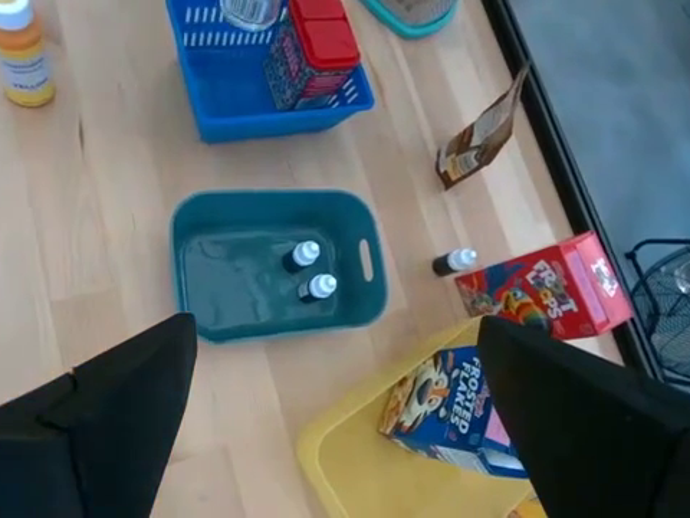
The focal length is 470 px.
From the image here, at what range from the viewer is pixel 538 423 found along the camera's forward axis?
8.9 centimetres

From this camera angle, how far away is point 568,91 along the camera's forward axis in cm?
205.0

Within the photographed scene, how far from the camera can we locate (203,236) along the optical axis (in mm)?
360

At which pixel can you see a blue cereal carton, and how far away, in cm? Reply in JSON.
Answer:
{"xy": [442, 396], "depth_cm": 33.8}

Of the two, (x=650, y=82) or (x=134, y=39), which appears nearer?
(x=134, y=39)

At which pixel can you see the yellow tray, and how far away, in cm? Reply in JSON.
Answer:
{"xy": [335, 446], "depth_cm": 37.0}

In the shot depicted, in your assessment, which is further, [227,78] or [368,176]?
[368,176]

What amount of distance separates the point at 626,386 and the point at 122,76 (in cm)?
40.6

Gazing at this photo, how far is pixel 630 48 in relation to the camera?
2.335 m

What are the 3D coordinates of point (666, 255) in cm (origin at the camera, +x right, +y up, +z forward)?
(118.4, 1.4, 184.7)

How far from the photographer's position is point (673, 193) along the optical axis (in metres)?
2.174

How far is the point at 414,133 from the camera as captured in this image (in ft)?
1.600

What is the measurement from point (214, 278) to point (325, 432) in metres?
0.141

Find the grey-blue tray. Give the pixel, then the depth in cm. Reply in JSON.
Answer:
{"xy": [217, 324], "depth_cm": 34.9}

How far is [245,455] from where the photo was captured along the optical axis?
1.109 feet

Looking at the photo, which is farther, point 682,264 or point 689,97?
point 689,97

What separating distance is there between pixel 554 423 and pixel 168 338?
71 mm

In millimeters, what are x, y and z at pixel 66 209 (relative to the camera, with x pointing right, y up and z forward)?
(-204, 37, 325)

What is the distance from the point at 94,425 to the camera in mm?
60

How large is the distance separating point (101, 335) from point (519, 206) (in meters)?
0.430
